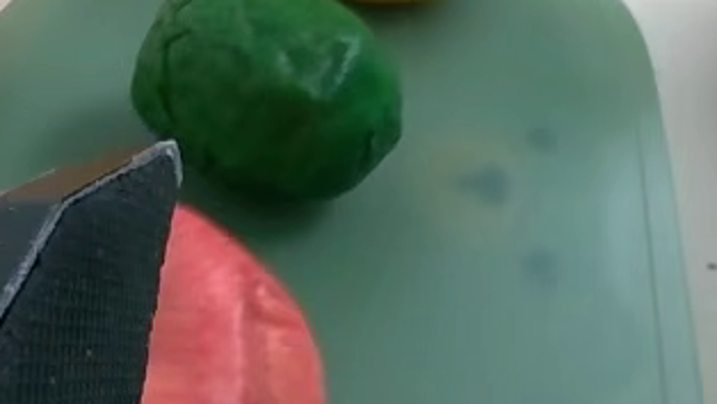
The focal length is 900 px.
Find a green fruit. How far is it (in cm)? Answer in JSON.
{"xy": [261, 74], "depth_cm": 20.5}
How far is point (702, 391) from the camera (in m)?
0.214
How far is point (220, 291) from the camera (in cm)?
13.5
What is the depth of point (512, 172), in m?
0.262
